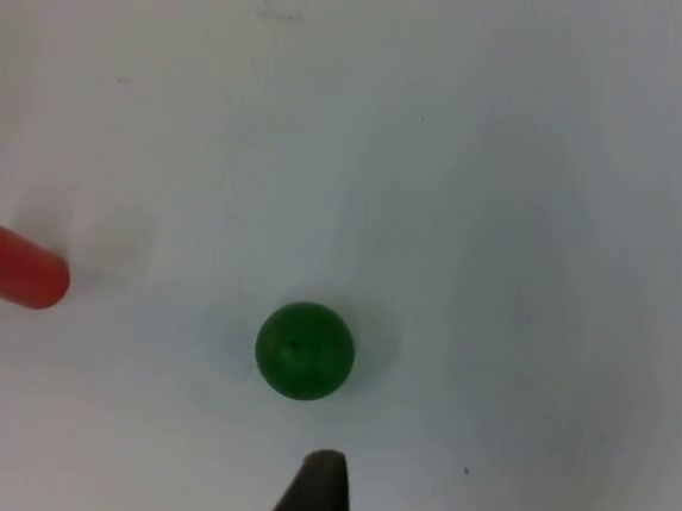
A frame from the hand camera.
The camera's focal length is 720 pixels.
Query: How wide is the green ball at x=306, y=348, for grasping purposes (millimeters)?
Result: 44 millimeters.
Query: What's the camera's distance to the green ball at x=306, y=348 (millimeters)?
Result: 315 millimeters.
